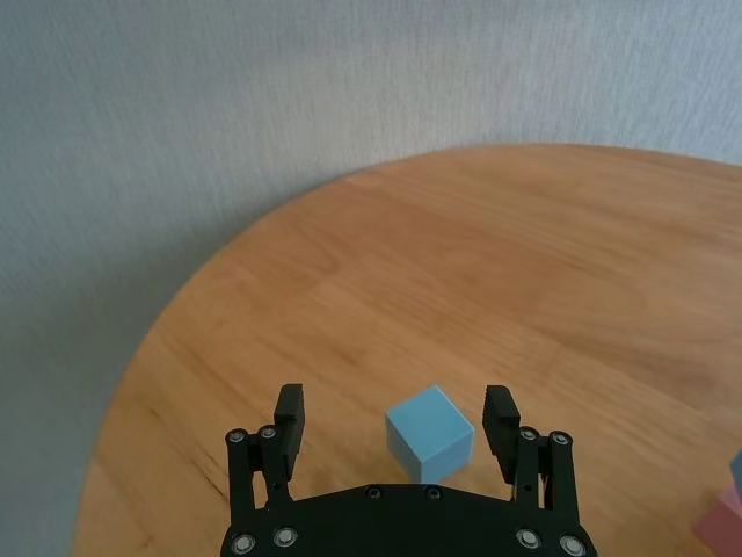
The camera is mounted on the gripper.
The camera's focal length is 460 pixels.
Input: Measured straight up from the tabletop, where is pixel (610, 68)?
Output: 5 cm
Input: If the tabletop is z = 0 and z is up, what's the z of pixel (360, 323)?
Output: 0 cm
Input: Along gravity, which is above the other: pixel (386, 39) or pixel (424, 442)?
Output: pixel (386, 39)
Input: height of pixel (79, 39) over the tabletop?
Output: 16 cm
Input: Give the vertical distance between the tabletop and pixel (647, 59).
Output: 5 cm
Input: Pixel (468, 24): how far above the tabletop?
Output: 12 cm
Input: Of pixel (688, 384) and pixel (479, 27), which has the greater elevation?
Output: pixel (479, 27)
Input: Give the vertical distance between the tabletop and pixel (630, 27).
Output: 9 cm
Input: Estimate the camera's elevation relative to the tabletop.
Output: 22 cm
